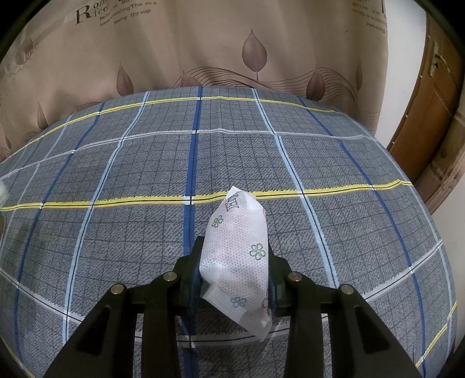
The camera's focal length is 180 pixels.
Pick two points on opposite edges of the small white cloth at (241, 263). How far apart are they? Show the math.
Real size ≈ 3.4 cm
Edge pixels: (199, 265), (268, 262)
Apparent size = √((268 − 199)² + (265 − 262)²) = 69 px
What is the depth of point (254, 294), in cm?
7.4
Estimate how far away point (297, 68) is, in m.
0.293
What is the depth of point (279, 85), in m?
0.327
